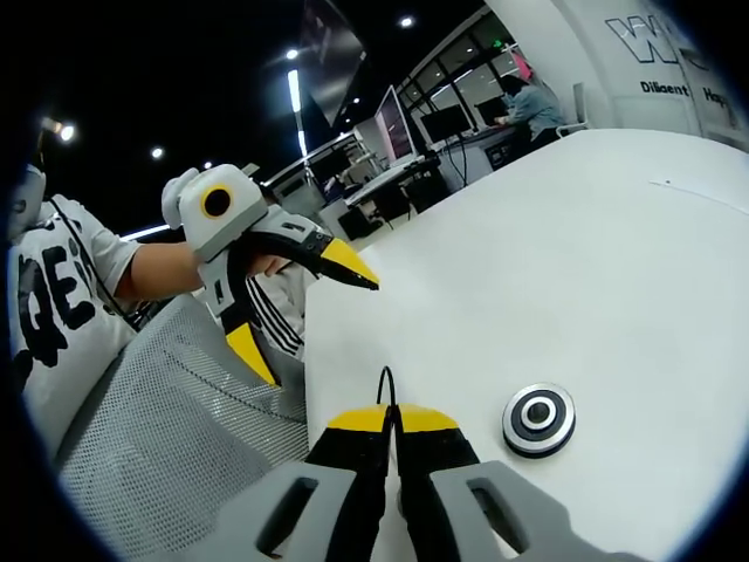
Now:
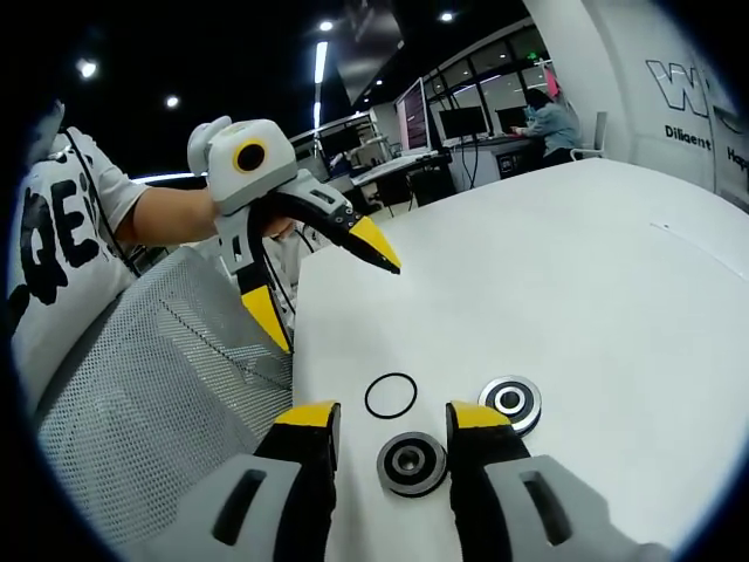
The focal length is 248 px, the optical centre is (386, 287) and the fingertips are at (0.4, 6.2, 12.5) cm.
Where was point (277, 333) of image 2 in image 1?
[263, 369]
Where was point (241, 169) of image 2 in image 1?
[211, 215]
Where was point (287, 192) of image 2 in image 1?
[259, 230]
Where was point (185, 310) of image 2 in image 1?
[190, 359]
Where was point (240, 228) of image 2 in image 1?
[221, 272]
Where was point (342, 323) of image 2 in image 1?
[343, 349]
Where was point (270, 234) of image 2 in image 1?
[257, 273]
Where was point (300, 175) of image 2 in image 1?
[270, 211]
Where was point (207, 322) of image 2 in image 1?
[214, 367]
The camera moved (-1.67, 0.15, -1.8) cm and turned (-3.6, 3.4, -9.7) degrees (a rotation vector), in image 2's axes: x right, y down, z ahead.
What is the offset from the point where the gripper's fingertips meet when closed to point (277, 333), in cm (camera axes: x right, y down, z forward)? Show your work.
In image 1: (263, 369)
Lens distortion: too large to triangulate
Depth ≈ 14.0 cm
Right of the camera ≈ -6.7 cm
Down from the camera ≈ 2.8 cm
From the fingertips = (right, down, depth) - fingertips = (-6.7, 2.8, 14.0) - (0.4, 6.2, 12.5) = (-7.1, -3.4, 1.5) cm
Would closing now pinch that exact spot? no
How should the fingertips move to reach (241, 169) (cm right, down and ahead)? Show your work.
In image 1: (211, 215)
Lens distortion: too large to triangulate
Depth ≈ 14.5 cm
Right of the camera ≈ -10.7 cm
Down from the camera ≈ -8.7 cm
From the fingertips = (right, down, depth) - fingertips = (-10.7, -8.7, 14.5) - (0.4, 6.2, 12.5) = (-11.1, -14.9, 2.0) cm
Would closing now pinch that exact spot? no
